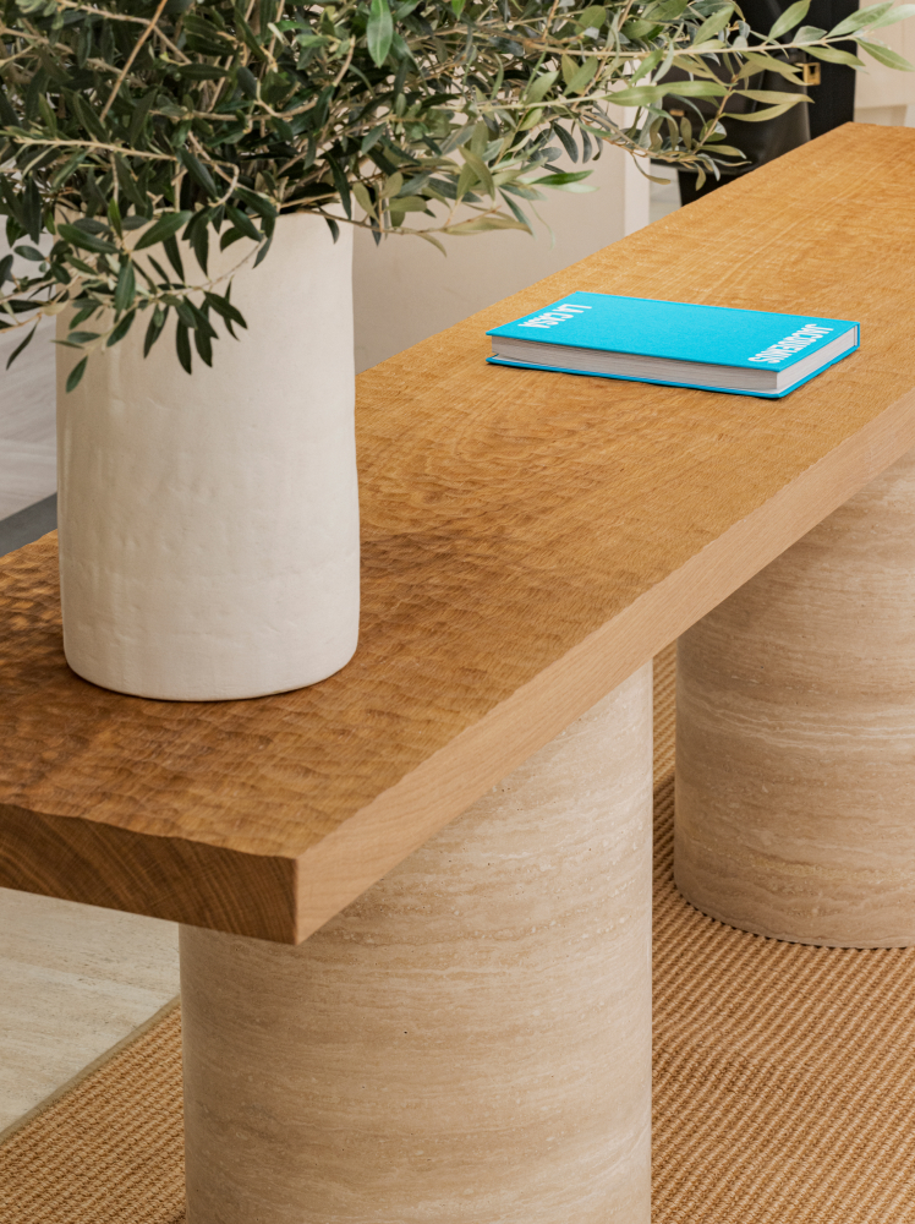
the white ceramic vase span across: 0.19 m
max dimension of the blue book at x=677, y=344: 0.32 m
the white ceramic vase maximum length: 0.31 m
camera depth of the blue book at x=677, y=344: 2.24 m
